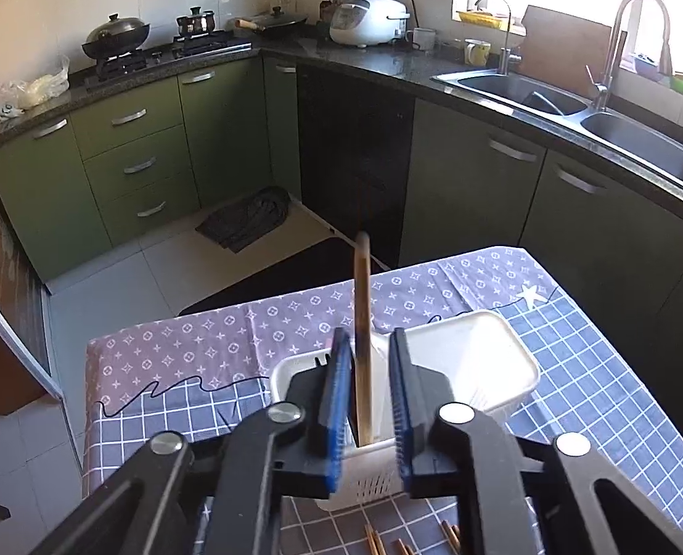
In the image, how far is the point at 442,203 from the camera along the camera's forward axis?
1.06 metres

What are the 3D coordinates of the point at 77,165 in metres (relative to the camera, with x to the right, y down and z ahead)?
(-1.066, -0.418, 1.203)

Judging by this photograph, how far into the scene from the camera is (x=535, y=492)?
0.210 ft

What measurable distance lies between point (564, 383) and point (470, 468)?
372 mm

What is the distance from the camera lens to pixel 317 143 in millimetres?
1427

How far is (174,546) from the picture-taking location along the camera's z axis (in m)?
0.05

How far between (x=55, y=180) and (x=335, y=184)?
116.7cm

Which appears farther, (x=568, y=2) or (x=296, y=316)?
(x=568, y=2)

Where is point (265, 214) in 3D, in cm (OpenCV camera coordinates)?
(-37.4, -30.2, 181.6)

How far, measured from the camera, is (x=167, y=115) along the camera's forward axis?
53.08 inches

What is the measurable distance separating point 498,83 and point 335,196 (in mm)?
769

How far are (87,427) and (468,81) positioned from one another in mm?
1189

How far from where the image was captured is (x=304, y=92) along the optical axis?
1327mm

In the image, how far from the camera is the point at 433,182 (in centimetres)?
104.7

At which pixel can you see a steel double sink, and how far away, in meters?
(587, 116), 0.790 meters

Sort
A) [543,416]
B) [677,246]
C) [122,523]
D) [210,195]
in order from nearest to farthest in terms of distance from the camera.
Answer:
[122,523] → [543,416] → [677,246] → [210,195]

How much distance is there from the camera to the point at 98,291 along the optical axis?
1.44 meters

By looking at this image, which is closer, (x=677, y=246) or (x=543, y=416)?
(x=543, y=416)
